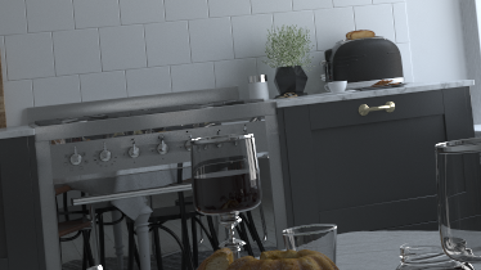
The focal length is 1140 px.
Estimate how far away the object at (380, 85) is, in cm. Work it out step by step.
Opposite edges: (349, 86), (404, 82)
Real size ≈ 20.3 cm
Size in pixels = √((404 - 349)² + (86 - 82)²) = 55 px
Depth = focal length × real size / size in pixels = 1140 × 20.3 / 55 = 420.8 cm
